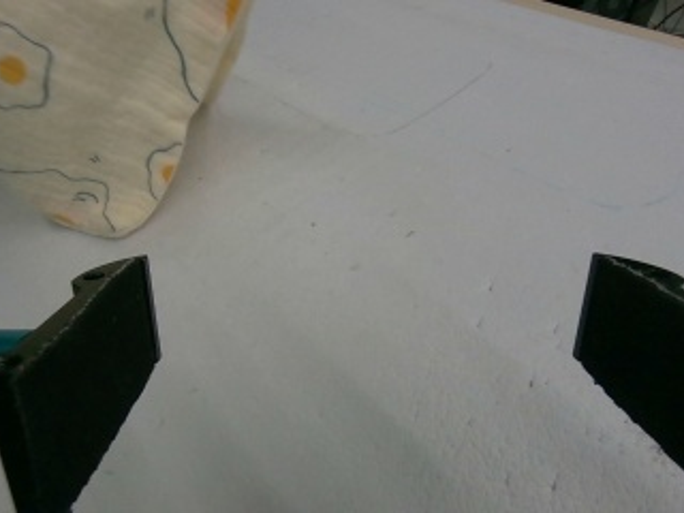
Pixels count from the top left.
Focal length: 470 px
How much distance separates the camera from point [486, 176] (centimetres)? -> 24.1cm
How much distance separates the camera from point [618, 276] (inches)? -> 3.3in
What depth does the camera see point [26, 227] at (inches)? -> 8.3in
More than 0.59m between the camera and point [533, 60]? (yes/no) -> no
